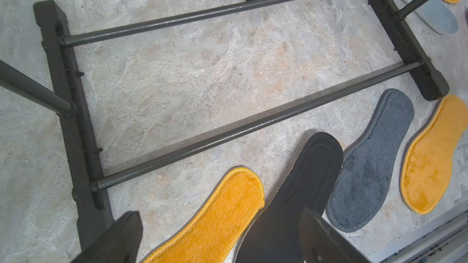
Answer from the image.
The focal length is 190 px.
How far am I from the yellow insole at pixel (427, 161), measured at the fingertips, in inches? Return JSON.
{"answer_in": 16.4}
Where is the black insole at pixel (271, 244) left-right relative to the gripper fingers, and how far, in inches? Return JSON. Count right as positive.
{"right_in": 2.5}
vertical gripper-frame offset to the black insole at pixel (271, 244), in inches? Return JSON. Use signs: + is down.
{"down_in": 6.6}
how far ahead of the gripper tips is the black insole at pixel (271, 244) along its axis
Use inches. Return JSON.
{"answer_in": 3.3}
